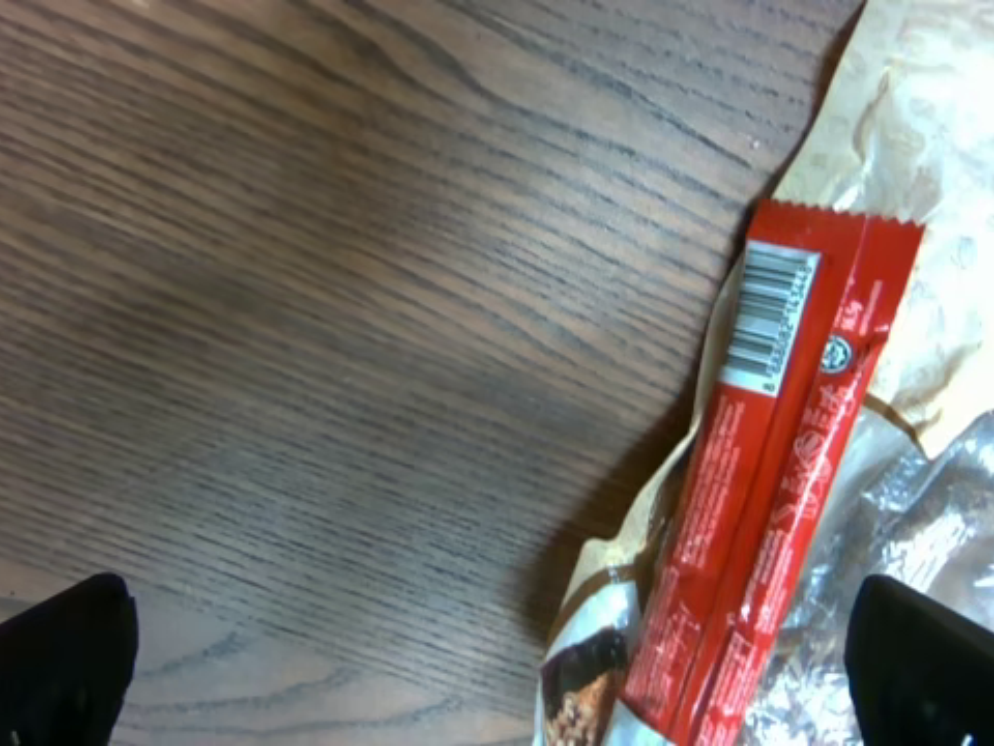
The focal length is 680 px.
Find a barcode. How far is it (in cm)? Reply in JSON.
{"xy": [777, 268], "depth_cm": 14.8}
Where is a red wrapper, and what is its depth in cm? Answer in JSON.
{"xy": [827, 262], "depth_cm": 14.3}
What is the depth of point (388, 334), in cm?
16.0
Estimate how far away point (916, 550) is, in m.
0.152
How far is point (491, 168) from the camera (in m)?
0.151
